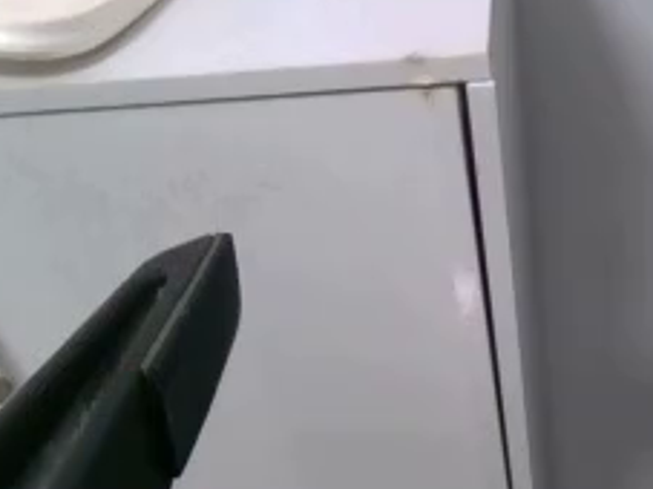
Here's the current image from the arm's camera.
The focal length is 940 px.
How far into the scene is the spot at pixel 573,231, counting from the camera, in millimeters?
666 millimeters.
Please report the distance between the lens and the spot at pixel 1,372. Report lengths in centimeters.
49.2 centimeters.
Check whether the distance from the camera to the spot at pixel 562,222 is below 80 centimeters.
Yes.
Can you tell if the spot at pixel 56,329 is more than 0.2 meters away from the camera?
Yes.
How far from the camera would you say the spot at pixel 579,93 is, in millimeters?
601 millimeters.
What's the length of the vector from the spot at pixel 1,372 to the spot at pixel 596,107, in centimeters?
38.0 centimeters.
